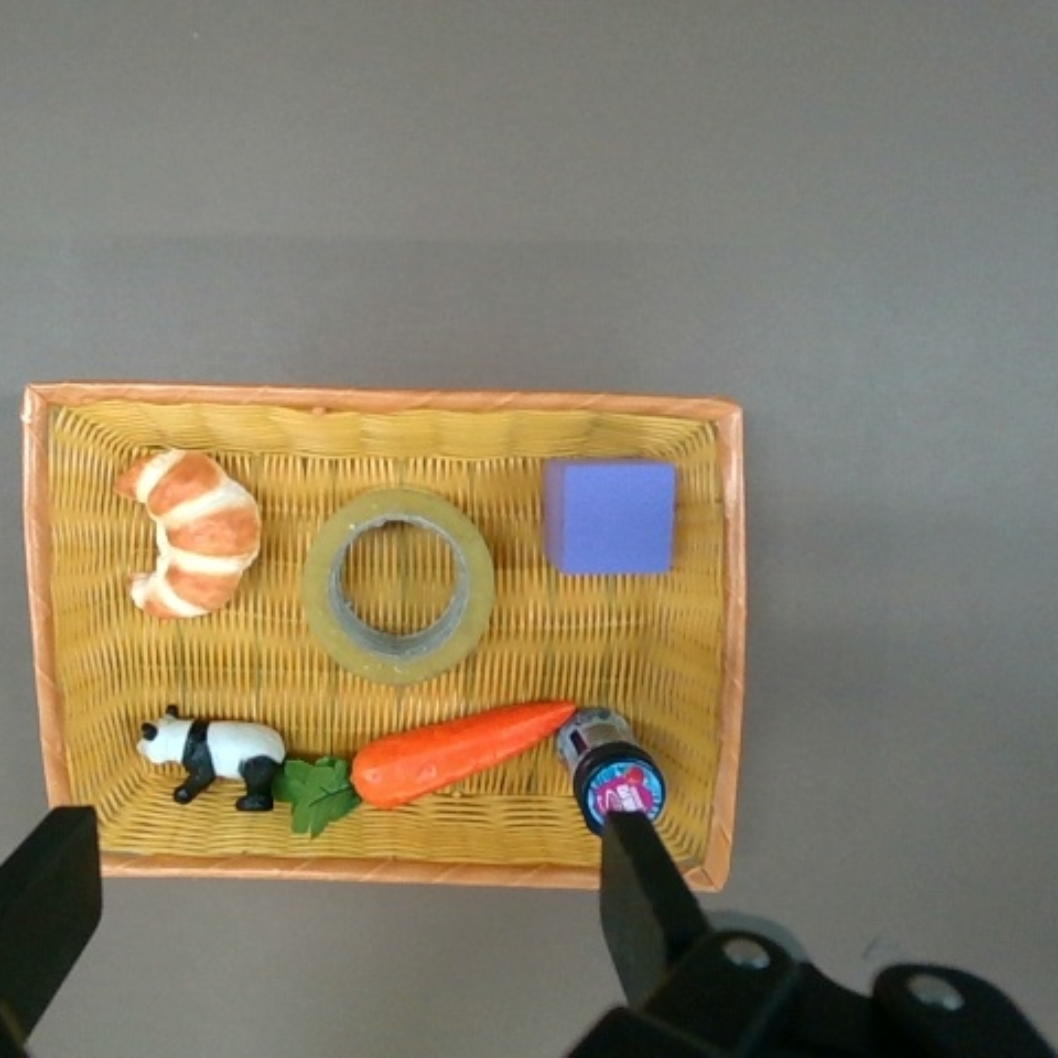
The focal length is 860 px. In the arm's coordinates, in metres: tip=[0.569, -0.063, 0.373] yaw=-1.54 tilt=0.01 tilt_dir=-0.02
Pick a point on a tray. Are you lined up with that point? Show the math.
Tray: pixel (649, 649)
Where the gripper would land: (388, 589)
Error right in the image ≈ 0.163 m
Error up in the image ≈ -0.040 m
Image right, in the arm's axes = (cos(yaw), sin(yaw)) = (cos(-1.54), sin(-1.54)) = (0.031, -1.000)
Image up, in the arm's axes = (-sin(yaw), cos(yaw)) = (1.000, 0.031)
Move = error right × image right + error up × image up = 0.163 × (0.031, -1.000) + (-0.040) × (1.000, 0.031) = (-0.035, -0.164) m
New position = tip + move = (0.569, -0.063) + (-0.035, -0.164) = (0.534, -0.227) m
Distance to move = √((-0.035)² + (-0.164)²) = 0.168 m
Lined up (within 0.02 m)? 0.168 ≥ 0.02, so no
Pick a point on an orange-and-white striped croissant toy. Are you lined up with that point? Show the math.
Orange-and-white striped croissant toy: pixel (203, 512)
Where the gripper would land: (388, 589)
Error right in the image ≈ -0.102 m
Error up in the image ≈ 0.052 m
Image right, in the arm's axes = (cos(yaw), sin(yaw)) = (cos(-1.54), sin(-1.54)) = (0.031, -1.000)
Image up, in the arm's axes = (-sin(yaw), cos(yaw)) = (1.000, 0.031)
Move = error right × image right + error up × image up = -0.102 × (0.031, -1.000) + 0.052 × (1.000, 0.031) = (0.049, 0.104) m
New position = tip + move = (0.569, -0.063) + (0.049, 0.104) = (0.618, 0.041) m
Distance to move = √(0.049² + 0.104²) = 0.115 m
Lined up (within 0.02 m)? 0.115 ≥ 0.02, so no
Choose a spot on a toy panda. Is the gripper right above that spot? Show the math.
Toy panda: pixel (208, 748)
Where the gripper would land: (388, 589)
Error right in the image ≈ -0.111 m
Error up in the image ≈ -0.092 m
Image right, in the arm's axes = (cos(yaw), sin(yaw)) = (cos(-1.54), sin(-1.54)) = (0.031, -1.000)
Image up, in the arm's axes = (-sin(yaw), cos(yaw)) = (1.000, 0.031)
Move = error right × image right + error up × image up = -0.111 × (0.031, -1.000) + (-0.092) × (1.000, 0.031) = (-0.095, 0.108) m
New position = tip + move = (0.569, -0.063) + (-0.095, 0.108) = (0.474, 0.045) m
Distance to move = √((-0.095)² + 0.108²) = 0.144 m
Lined up (within 0.02 m)? 0.144 ≥ 0.02, so no
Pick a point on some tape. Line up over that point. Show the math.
Tape: pixel (380, 655)
Where the gripper would land: (388, 589)
Error right in the image ≈ -0.005 m
Error up in the image ≈ -0.032 m
Image right, in the arm's axes = (cos(yaw), sin(yaw)) = (cos(-1.54), sin(-1.54)) = (0.031, -1.000)
Image up, in the arm's axes = (-sin(yaw), cos(yaw)) = (1.000, 0.031)
Move = error right × image right + error up × image up = -0.005 × (0.031, -1.000) + (-0.032) × (1.000, 0.031) = (-0.032, 0.004) m
New position = tip + move = (0.569, -0.063) + (-0.032, 0.004) = (0.537, -0.059) m
Distance to move = √((-0.032)² + 0.004²) = 0.032 m
Lined up before the move (within 0.02 m)? 0.032 ≥ 0.02, so no
